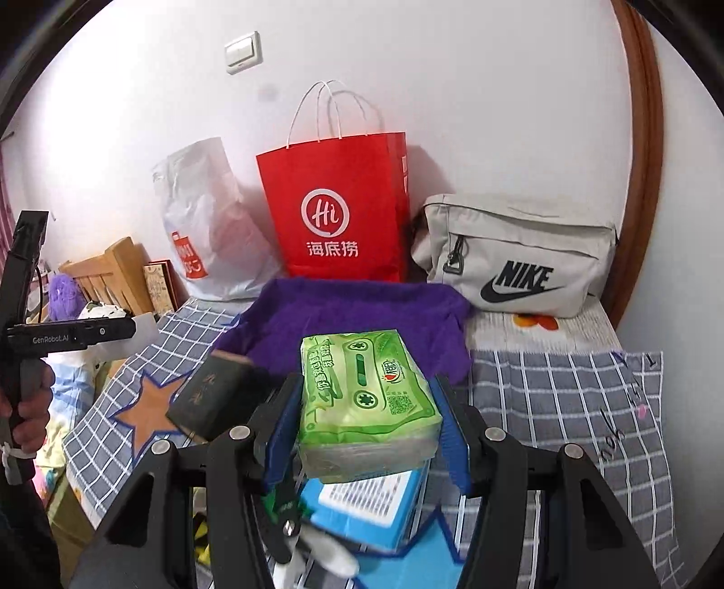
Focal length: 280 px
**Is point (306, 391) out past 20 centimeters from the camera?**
no

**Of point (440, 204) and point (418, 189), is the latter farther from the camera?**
yes

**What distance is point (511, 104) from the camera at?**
34.0 centimeters

